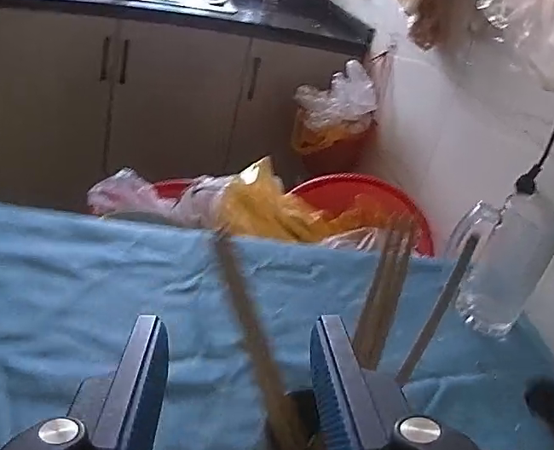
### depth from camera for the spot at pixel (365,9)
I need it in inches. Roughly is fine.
59

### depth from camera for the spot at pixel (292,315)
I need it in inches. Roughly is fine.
21

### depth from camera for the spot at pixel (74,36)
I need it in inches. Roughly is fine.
51

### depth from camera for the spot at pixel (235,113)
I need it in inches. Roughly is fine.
59

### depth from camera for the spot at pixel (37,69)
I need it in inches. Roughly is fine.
52

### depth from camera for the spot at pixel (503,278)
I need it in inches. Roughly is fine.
22

